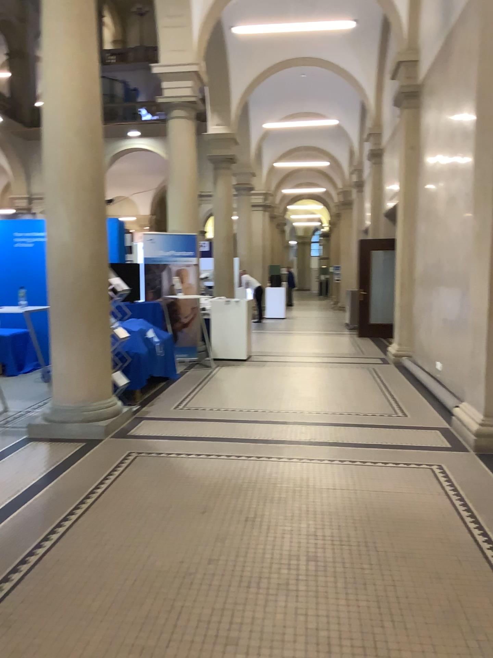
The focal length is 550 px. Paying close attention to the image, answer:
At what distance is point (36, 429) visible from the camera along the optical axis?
4.77m

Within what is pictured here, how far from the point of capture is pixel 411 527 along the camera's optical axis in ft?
9.94

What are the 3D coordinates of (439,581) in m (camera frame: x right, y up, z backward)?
(0.89, -1.19, -2.50)

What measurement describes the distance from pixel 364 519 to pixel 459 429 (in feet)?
6.58

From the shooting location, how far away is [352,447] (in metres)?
4.41

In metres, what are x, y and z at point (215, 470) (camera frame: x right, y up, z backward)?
(-0.21, -1.07, -3.92)

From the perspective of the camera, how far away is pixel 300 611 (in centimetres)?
231

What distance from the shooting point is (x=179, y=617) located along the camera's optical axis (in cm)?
227

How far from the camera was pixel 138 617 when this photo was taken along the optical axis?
2.27 meters

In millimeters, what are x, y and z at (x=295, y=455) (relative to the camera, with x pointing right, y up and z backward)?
(388, -1035, -4242)

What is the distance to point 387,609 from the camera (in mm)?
2312

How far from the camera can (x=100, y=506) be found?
332cm

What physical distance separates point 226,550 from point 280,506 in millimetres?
602

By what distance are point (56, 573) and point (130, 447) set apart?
1847 mm

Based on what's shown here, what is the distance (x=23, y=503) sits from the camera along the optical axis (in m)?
3.37
